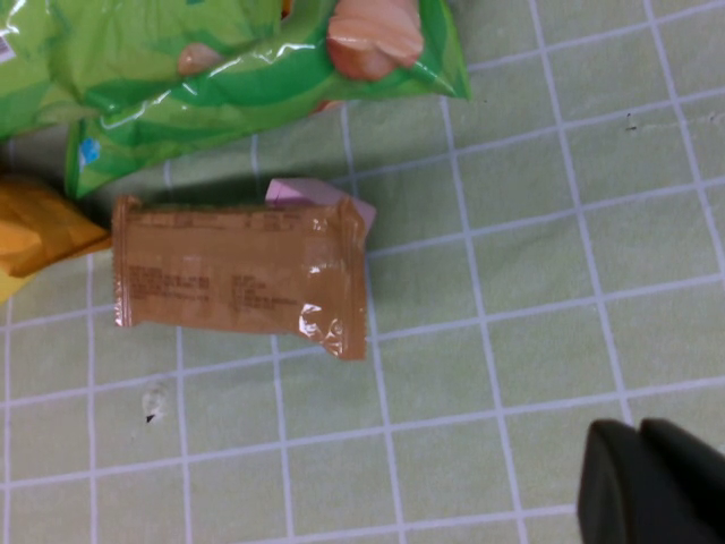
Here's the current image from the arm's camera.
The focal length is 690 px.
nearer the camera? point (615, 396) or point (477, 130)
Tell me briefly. That's point (615, 396).
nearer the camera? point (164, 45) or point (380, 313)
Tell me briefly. That's point (164, 45).
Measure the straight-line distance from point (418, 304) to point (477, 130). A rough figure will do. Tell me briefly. It's about 9 cm.
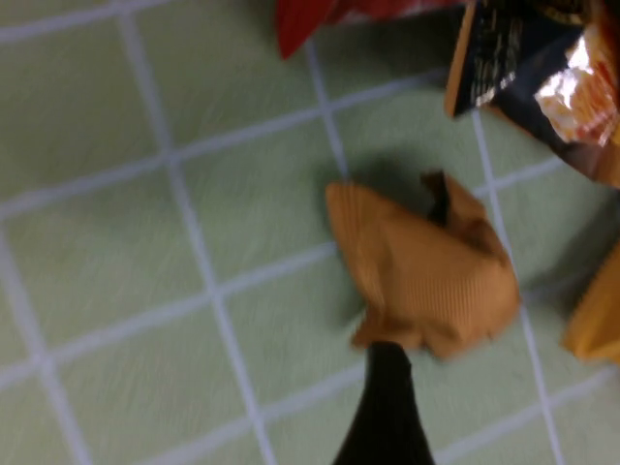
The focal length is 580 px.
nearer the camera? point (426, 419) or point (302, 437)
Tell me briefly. That's point (426, 419).
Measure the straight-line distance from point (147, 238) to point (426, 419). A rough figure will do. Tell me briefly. It's about 11 cm.
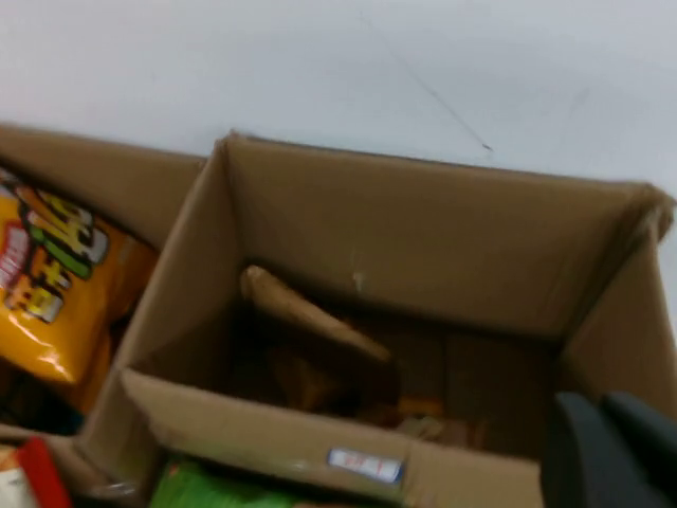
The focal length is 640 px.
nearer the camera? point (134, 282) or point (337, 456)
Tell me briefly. That's point (337, 456).
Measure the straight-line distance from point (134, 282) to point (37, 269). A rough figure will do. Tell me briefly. It's about 9 cm.
